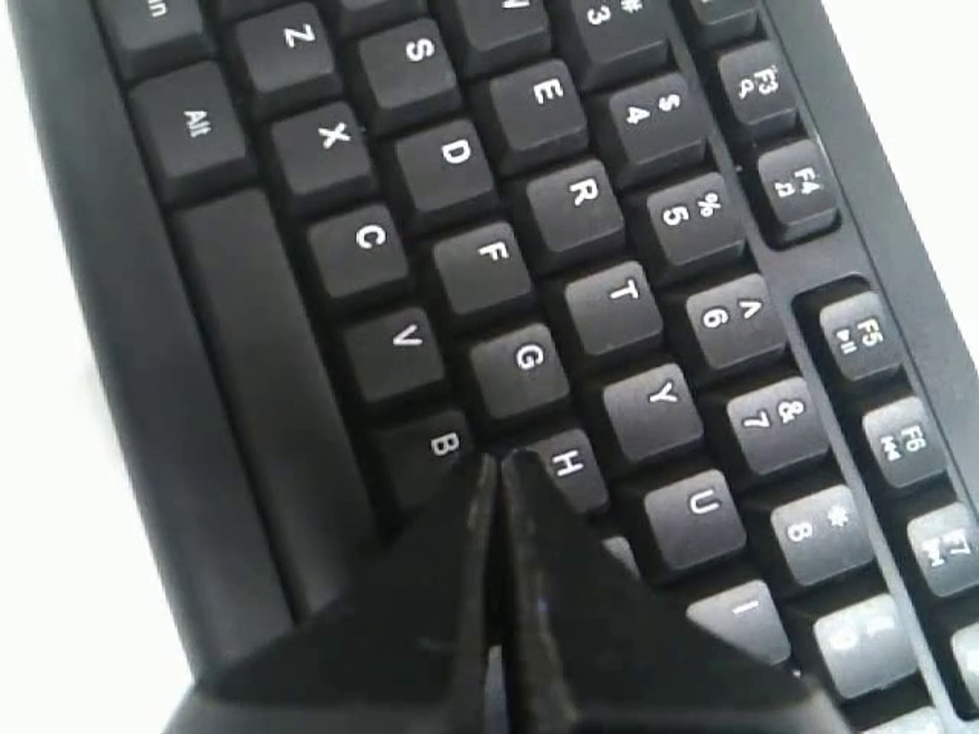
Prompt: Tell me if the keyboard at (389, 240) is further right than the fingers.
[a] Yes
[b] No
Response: [b] No

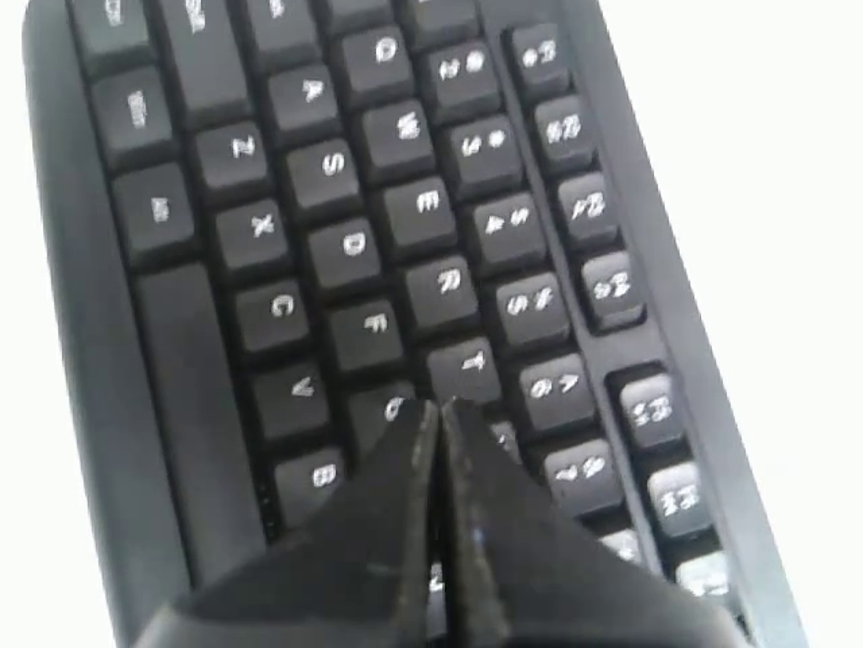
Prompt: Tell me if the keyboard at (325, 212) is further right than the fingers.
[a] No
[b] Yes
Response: [a] No

